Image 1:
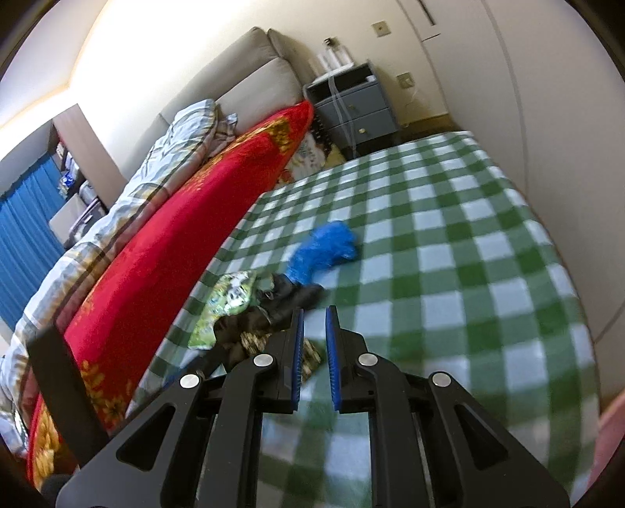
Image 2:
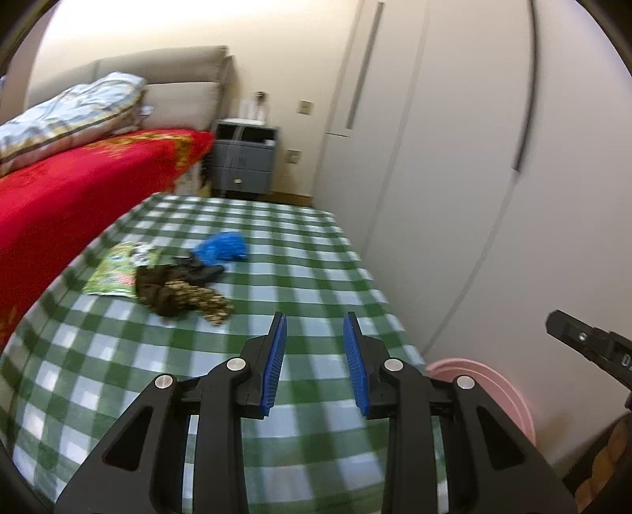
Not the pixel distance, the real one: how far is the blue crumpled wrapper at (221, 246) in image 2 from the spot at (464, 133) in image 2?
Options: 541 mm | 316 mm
541 mm
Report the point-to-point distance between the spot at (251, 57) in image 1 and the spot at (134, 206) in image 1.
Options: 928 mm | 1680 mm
928 mm
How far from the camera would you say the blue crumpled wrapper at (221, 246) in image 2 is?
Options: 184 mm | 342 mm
342 mm
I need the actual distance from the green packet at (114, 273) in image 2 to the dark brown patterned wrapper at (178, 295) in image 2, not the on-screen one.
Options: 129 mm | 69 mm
129 mm
